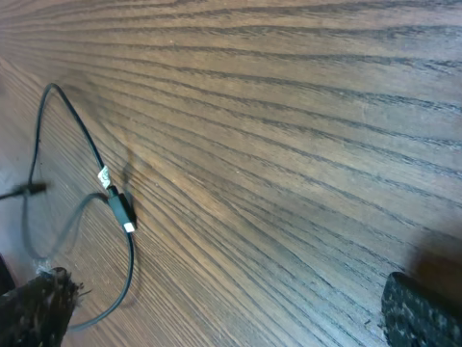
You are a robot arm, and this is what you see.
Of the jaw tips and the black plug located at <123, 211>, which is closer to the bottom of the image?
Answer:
the jaw tips
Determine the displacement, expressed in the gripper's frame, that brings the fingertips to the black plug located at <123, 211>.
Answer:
left: 7.4cm / down: 4.0cm / forward: 10.8cm
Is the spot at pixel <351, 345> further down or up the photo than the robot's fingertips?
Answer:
down
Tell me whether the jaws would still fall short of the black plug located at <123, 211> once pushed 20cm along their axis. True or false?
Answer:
false
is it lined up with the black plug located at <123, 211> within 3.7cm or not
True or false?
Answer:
false
